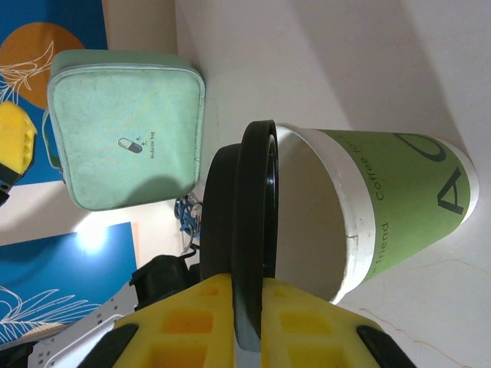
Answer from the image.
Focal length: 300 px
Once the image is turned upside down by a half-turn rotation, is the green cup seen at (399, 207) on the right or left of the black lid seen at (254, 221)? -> Left
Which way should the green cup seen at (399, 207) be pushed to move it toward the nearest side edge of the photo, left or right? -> Right
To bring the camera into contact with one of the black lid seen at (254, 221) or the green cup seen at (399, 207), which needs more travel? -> The green cup
